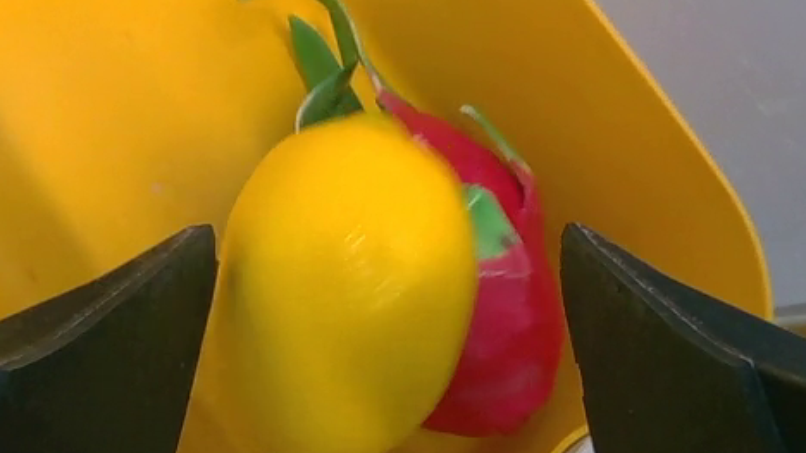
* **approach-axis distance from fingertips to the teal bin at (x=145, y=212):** Not in view.
* **left or right from the jaws to the yellow bin at (x=49, y=80):** Left.
